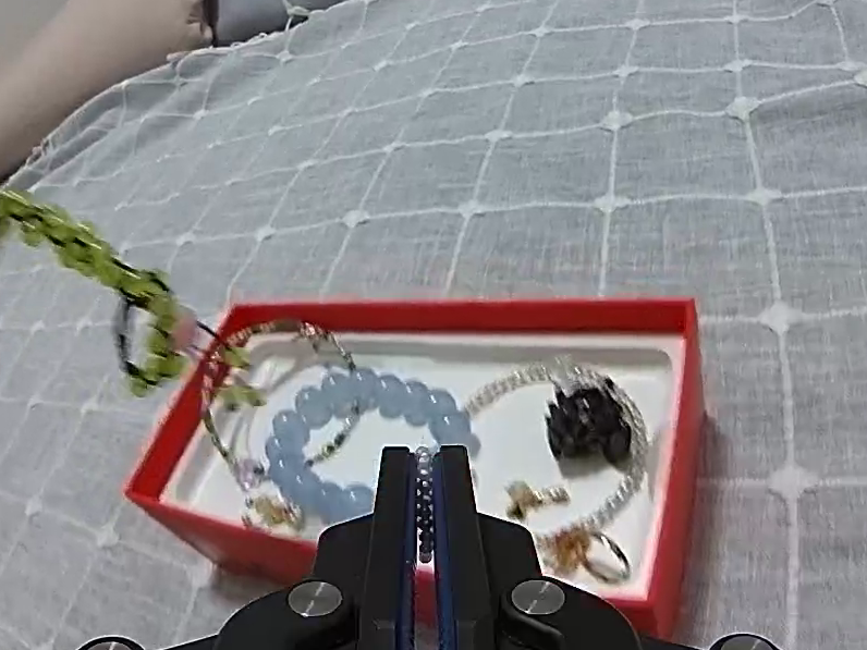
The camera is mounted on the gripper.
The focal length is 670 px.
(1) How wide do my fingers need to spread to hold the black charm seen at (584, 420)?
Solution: Around 2.2 cm
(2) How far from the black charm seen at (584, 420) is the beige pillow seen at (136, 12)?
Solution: Around 83.0 cm
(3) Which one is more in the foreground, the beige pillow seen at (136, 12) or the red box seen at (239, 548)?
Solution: The red box
